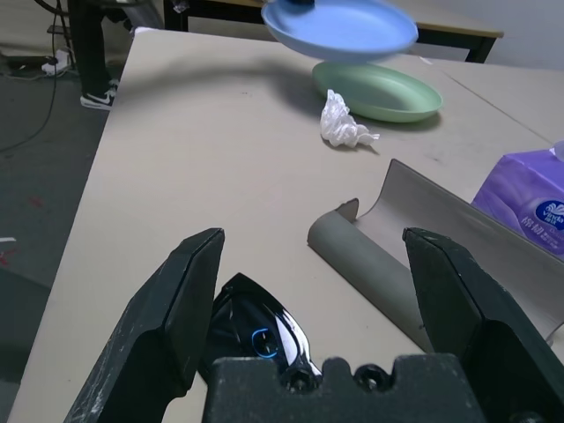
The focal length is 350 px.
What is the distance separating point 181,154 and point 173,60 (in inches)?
9.99

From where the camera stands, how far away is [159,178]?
0.288 metres

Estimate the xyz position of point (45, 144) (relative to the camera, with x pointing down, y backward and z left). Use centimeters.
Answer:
(-29.0, -151.0, 101.7)

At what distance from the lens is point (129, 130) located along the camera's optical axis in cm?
33.8

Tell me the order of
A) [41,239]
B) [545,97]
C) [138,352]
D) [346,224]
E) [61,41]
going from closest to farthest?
[138,352] → [346,224] → [545,97] → [41,239] → [61,41]

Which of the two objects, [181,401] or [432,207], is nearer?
[181,401]

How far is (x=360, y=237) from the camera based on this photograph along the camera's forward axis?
23.8cm

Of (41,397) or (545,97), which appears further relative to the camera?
(545,97)

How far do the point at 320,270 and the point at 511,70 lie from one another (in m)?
0.872

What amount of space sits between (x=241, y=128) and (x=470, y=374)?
0.335m

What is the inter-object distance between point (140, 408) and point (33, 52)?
2535 millimetres

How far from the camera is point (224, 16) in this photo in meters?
1.014

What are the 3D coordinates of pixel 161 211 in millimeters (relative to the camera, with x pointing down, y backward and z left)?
(1, -259, 86)

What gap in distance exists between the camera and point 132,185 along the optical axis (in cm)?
27.6

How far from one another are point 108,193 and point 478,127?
1.620ft

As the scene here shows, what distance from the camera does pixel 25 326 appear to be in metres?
0.359

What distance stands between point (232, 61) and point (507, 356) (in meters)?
0.552

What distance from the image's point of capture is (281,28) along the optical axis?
407 mm

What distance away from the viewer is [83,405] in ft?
0.204

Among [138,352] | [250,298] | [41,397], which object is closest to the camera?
[138,352]

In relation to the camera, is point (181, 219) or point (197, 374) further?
point (181, 219)

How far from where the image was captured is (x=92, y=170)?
28.0cm

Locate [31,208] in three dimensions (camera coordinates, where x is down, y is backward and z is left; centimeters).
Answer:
(-0.6, -121.3, 86.7)
